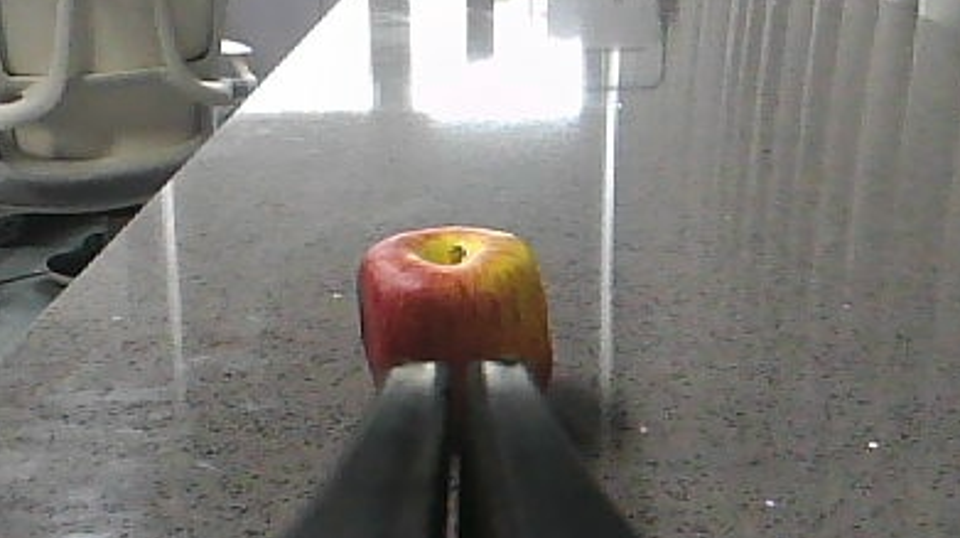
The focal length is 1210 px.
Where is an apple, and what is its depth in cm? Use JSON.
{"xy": [448, 293], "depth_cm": 39.8}
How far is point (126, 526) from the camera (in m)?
0.374
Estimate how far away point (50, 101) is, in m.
2.156
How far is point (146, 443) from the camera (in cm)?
42.5
